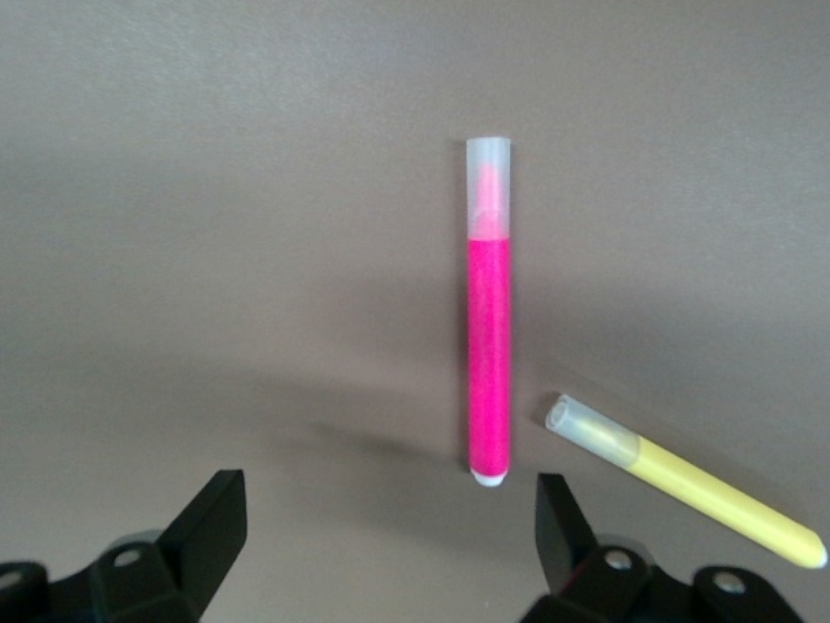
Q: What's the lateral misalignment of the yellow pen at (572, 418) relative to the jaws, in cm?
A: 6.6 cm to the right.
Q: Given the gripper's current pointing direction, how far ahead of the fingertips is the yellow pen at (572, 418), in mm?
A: Roughly 41 mm.
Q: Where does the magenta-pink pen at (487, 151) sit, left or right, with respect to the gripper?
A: Right.
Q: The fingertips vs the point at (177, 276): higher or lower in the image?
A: Lower.
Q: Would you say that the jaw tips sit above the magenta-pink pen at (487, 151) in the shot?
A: No.
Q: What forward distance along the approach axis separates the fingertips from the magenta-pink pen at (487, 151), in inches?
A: Roughly 1.2 in.
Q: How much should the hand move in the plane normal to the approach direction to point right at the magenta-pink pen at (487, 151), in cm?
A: 3.0 cm to the right; 10.7 cm up.
